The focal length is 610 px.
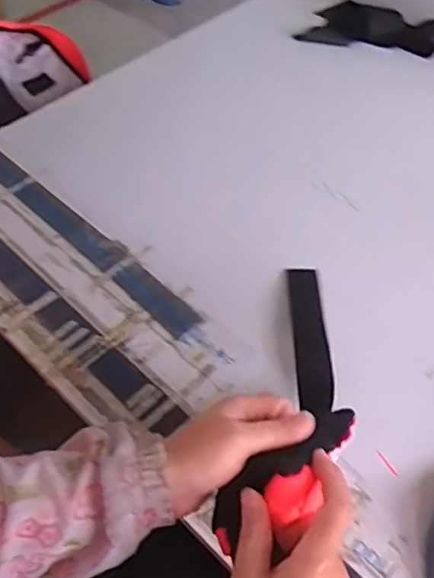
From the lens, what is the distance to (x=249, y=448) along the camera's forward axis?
1.365 feet

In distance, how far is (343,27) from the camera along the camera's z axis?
43.75 inches

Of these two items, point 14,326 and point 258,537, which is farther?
point 14,326

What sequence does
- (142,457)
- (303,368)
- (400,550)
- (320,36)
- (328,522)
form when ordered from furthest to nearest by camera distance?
(320,36), (303,368), (400,550), (142,457), (328,522)

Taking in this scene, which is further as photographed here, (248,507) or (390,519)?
(390,519)

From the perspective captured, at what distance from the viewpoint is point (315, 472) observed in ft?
1.332

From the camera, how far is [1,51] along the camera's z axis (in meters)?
1.185

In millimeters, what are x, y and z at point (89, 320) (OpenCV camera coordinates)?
(-147, 36, 696)

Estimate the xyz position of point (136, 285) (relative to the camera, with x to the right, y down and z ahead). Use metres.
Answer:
(-0.097, -0.004, 0.729)

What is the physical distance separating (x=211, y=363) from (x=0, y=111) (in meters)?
0.744

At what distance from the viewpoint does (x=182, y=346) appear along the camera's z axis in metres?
0.676

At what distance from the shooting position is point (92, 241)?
2.531 ft

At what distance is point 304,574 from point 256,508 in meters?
0.056

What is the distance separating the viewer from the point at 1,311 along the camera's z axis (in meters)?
0.703

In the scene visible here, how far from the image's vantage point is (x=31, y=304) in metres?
0.708

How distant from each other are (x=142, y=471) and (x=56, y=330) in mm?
319

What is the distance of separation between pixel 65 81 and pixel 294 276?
69.3 cm

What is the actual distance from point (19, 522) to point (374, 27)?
103.0 centimetres

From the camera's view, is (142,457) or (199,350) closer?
(142,457)

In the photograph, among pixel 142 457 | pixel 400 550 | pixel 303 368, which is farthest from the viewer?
pixel 303 368

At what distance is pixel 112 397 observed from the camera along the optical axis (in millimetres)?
628

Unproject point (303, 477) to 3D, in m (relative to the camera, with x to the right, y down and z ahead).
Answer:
(0.056, 0.124, 0.402)

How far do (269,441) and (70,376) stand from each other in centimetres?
30.2
